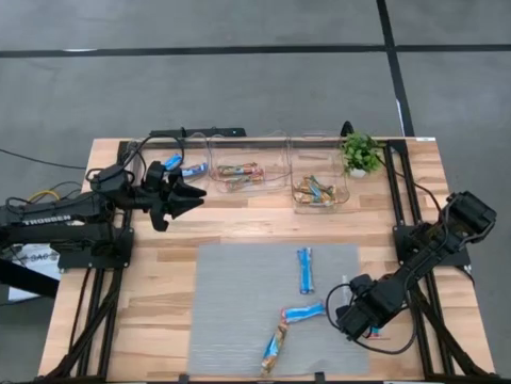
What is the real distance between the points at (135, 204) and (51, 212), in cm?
17.6
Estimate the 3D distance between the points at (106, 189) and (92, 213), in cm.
10.1
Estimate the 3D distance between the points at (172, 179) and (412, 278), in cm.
58.1
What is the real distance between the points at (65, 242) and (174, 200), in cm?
34.4
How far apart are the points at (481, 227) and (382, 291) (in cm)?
22.8
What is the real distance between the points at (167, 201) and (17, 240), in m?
0.373
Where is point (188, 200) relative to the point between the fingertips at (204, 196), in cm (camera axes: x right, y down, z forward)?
-3.2, 0.7, -2.6
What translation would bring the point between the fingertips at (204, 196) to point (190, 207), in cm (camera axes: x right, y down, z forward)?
-3.2, 2.4, -1.5
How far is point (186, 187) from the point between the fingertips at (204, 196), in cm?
5.2
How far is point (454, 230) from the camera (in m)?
0.743
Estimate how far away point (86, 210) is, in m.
0.759
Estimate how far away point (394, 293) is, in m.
0.703
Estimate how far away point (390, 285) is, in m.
0.706
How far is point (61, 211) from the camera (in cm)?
74.7
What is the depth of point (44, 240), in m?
0.820
